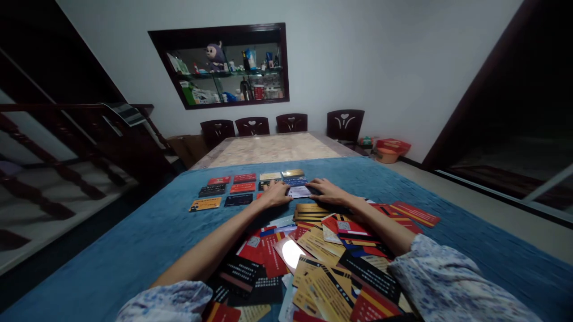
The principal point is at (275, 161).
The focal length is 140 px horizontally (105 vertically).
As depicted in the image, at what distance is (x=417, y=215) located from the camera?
0.346m

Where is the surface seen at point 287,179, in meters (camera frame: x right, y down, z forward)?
(0.045, 0.092, 0.544)

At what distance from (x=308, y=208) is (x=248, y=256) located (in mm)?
198

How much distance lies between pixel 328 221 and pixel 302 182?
0.204 meters

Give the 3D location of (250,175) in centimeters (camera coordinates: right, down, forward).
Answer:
(-10.7, 7.8, 57.8)

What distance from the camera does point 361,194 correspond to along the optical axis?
438 mm

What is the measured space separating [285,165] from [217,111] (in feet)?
5.548

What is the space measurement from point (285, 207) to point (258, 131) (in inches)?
64.53

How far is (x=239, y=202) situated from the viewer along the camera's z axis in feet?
1.437

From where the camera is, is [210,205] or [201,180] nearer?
[210,205]

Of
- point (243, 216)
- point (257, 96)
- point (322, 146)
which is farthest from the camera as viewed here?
point (257, 96)

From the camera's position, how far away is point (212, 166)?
30.38 inches

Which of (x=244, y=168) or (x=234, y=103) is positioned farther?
(x=234, y=103)

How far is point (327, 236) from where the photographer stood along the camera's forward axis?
29.6 cm

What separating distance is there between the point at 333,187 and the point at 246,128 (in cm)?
169.0

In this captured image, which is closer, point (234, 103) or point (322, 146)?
point (322, 146)

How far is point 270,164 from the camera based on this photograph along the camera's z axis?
69.4 centimetres

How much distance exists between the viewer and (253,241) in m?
0.307

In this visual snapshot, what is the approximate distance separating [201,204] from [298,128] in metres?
1.687

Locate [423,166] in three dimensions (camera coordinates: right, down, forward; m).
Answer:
(1.908, 0.088, 1.821)

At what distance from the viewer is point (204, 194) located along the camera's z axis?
0.492 m

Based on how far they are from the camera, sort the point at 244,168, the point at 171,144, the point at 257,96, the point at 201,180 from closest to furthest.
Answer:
1. the point at 201,180
2. the point at 244,168
3. the point at 257,96
4. the point at 171,144

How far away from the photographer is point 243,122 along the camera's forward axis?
5.949ft
